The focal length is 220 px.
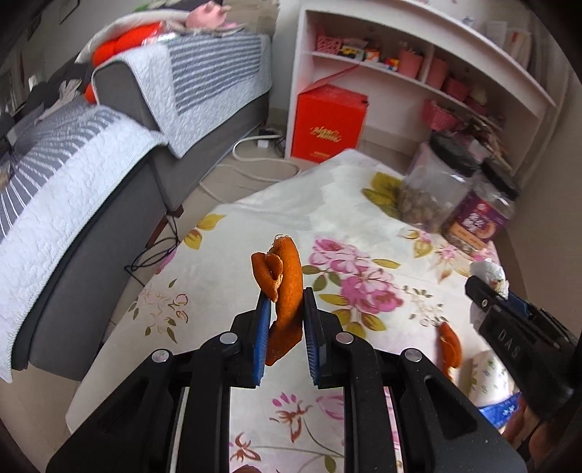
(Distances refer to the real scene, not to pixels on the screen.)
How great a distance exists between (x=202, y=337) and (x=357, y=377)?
0.717 feet

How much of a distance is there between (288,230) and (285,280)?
23.2 centimetres

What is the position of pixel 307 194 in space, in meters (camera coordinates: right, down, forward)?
(0.039, -0.083, 0.402)

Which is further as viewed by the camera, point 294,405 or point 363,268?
point 363,268

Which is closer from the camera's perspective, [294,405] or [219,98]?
[294,405]

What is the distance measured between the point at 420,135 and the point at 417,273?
1060 millimetres

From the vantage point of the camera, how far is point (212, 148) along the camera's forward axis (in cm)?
71.3

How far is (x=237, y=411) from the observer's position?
0.585 feet

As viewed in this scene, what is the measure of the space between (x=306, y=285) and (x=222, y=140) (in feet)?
2.273

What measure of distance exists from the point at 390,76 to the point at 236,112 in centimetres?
77.3

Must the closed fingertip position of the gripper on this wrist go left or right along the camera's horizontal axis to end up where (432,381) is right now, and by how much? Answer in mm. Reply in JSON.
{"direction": "right", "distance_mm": 45}

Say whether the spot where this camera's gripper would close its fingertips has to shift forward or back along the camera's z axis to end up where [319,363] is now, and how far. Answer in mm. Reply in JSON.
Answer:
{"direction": "back", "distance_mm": 65}

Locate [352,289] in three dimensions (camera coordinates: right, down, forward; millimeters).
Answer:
(86, 64, 280)

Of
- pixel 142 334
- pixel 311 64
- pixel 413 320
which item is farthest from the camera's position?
pixel 311 64

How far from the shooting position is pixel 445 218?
325mm

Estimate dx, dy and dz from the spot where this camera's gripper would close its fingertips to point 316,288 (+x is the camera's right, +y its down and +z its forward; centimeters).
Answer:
(3.8, 2.6, 14.6)

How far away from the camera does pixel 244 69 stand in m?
0.643

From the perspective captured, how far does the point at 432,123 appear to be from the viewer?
0.769 m

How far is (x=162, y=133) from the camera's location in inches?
16.95

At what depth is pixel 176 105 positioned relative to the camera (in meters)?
0.445

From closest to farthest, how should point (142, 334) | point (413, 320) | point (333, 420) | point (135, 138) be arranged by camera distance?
1. point (333, 420)
2. point (142, 334)
3. point (413, 320)
4. point (135, 138)

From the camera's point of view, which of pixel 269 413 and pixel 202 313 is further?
pixel 202 313

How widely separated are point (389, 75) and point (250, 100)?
0.696 m

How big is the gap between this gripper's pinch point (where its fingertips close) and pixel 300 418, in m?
0.159

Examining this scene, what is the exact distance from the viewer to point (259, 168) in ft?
2.832

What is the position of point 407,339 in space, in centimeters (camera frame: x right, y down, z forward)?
(15.7, 12.8, 23.9)

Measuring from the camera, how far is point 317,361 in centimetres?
6.7
